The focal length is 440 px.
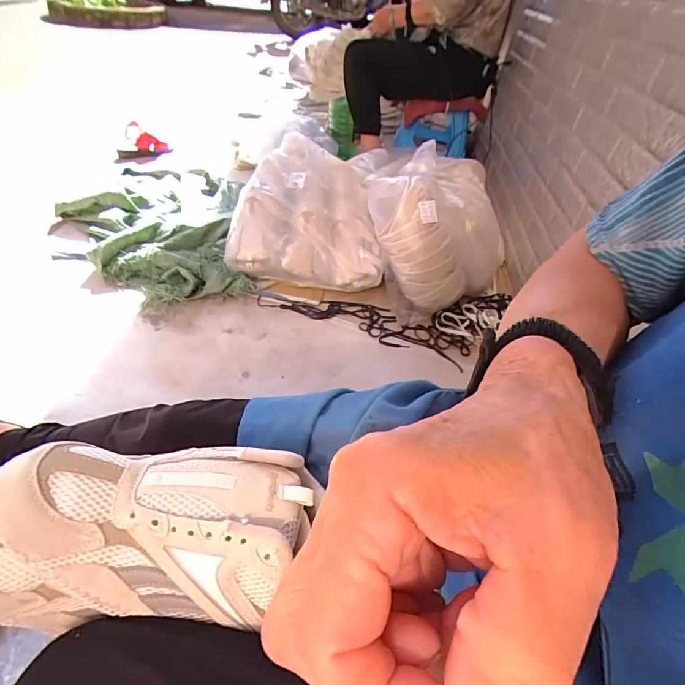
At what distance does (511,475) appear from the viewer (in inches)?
4.42

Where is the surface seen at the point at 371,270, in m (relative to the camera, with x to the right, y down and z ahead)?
(0.075, -0.186, 1.129)

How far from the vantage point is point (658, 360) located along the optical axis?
0.670 ft

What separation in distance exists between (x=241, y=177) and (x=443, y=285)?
1.336m

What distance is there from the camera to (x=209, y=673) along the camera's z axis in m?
0.242

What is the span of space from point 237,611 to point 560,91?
1401 millimetres

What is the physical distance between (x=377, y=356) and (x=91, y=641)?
0.783 meters

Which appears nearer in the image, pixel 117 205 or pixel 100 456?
pixel 100 456

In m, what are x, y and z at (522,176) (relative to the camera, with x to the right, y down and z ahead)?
(0.524, -0.483, 1.271)

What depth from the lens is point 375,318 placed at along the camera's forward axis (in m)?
1.111

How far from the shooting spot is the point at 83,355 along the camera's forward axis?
0.927 metres

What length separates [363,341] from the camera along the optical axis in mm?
1033

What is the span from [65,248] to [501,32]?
164.7cm

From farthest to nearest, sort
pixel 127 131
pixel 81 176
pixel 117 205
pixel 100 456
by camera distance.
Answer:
pixel 127 131 > pixel 81 176 > pixel 117 205 > pixel 100 456

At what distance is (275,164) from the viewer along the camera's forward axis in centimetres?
123.7

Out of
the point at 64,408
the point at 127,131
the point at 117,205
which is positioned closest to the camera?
the point at 64,408

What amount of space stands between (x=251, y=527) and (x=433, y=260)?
877 millimetres

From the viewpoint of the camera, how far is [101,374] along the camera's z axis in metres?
0.870

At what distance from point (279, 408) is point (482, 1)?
5.450 ft

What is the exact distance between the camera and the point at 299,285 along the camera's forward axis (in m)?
1.180

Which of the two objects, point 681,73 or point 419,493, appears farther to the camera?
point 681,73

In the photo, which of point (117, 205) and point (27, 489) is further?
point (117, 205)

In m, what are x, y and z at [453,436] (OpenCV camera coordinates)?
(0.031, 0.026, 0.121)
